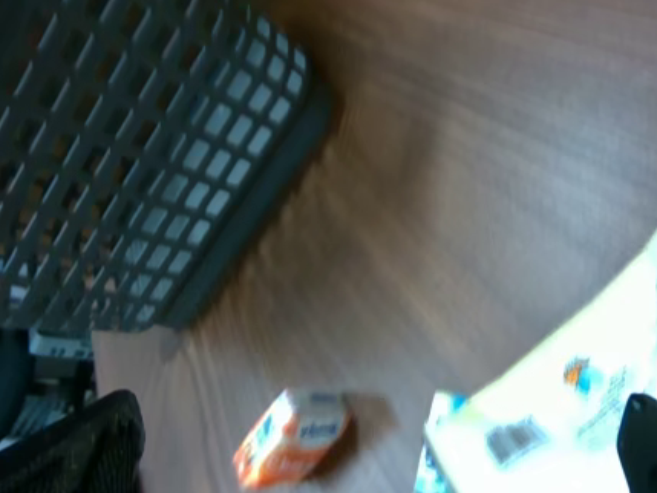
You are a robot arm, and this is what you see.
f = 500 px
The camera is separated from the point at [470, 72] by 36 centimeters.
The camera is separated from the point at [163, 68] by 38 centimeters.
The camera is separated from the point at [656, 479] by 8 centimeters.
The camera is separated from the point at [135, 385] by 60 centimeters.
